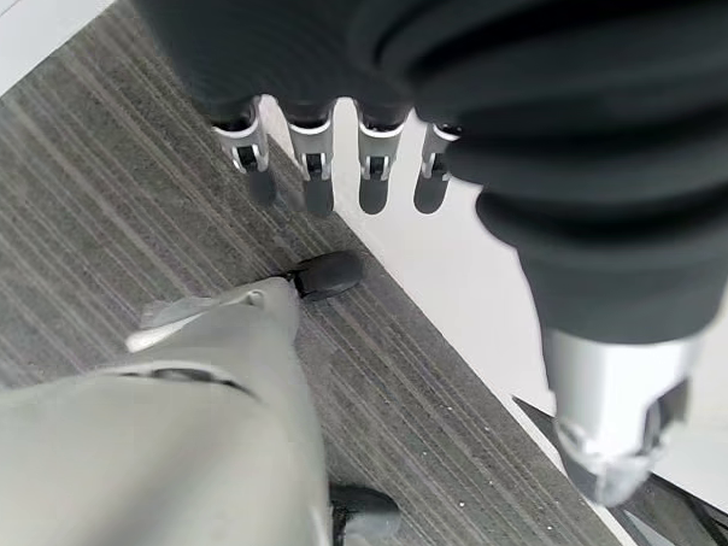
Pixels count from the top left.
I need to know: is pixel x=183, y=467 over 60 millimetres from the camera? Return JSON.
=> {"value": true}
How far is pixel x=459, y=516 located from pixel x=151, y=58 (millimeters)? Return JSON.
=> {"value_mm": 886}
Give me the direct distance from pixel x=470, y=367 to pixel x=78, y=5. (in millimeters) Return JSON.
=> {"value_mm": 807}
How far away from the viewer does pixel x=459, y=516 sit (millimeters)? Return JSON.
=> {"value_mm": 611}
Less than 32 millimetres from the camera: is that where pixel x=583, y=421 is? Return JSON.
=> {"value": false}
What distance is pixel x=78, y=5 from the camera at (millimeters)? Return JSON.
=> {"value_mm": 562}
